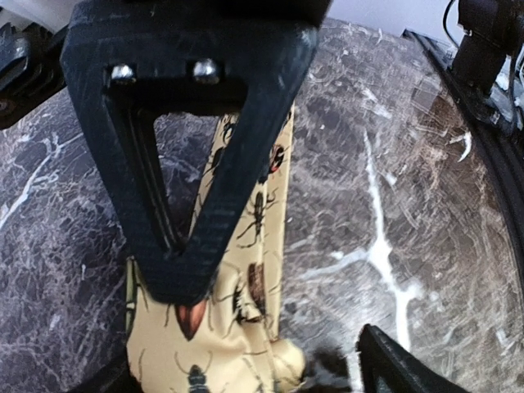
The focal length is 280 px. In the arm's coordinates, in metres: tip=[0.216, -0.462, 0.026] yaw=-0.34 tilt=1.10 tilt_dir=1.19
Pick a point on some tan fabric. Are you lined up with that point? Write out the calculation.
Tan fabric: at (217, 345)
Spot straight below the gripper: (261, 346)
Offset right in the picture ≈ -0.014 m
Offset up in the picture ≈ -0.004 m
Picture right, in the arm's axes = (cos(yaw), sin(yaw)) = (cos(-0.34), sin(-0.34)) = (0.943, -0.333)
Picture up, in the arm's axes = (-sin(yaw), cos(yaw)) = (0.333, 0.943)
Move = offset right × picture right + offset up × picture up = -0.014 × (0.943, -0.333) + (-0.004) × (0.333, 0.943) = (-0.015, 0.001) m
Goal = tip + move = (0.216, -0.462) + (-0.015, 0.001) = (0.201, -0.461) m
Length of the move = √((-0.015)² + 0.001²) = 0.015 m
Lined up (within 0.02 m)? 0.015 < 0.02, so yes
